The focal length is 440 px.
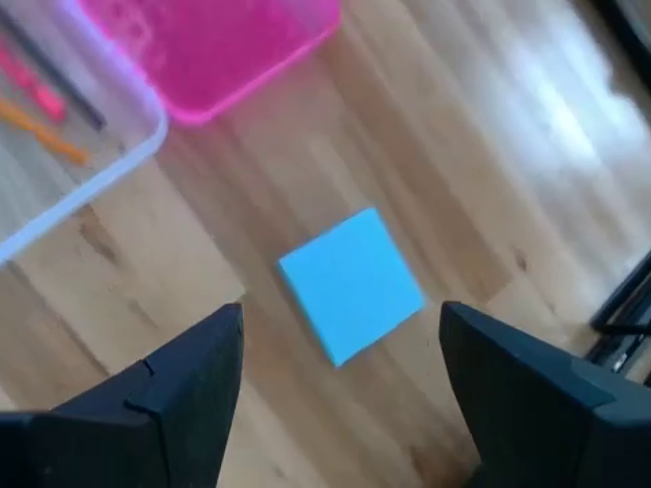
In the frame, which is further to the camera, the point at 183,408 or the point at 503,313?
the point at 503,313

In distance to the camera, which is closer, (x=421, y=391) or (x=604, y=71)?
(x=421, y=391)

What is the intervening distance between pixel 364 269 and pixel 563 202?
0.194m

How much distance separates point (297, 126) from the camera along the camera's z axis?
0.293 metres

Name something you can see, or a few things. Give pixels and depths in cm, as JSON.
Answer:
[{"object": "light-blue square", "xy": [354, 283], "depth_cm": 29.1}]

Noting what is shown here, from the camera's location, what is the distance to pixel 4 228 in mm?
223

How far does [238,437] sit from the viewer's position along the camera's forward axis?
0.254 metres

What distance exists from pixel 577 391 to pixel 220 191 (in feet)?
0.772

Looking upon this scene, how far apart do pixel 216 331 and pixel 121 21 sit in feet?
0.828

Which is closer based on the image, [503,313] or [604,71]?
[503,313]

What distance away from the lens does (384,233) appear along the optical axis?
0.304 m

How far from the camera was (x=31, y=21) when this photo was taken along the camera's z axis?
0.779 ft

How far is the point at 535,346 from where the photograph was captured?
0.080m

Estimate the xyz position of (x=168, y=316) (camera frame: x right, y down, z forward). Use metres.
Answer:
(-0.091, 0.042, 0.249)

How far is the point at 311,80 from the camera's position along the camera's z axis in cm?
30.1

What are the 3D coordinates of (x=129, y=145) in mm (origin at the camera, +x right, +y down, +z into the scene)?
(-114, -57, 248)

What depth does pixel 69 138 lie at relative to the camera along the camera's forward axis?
0.782 ft

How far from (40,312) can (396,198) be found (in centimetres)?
23.2
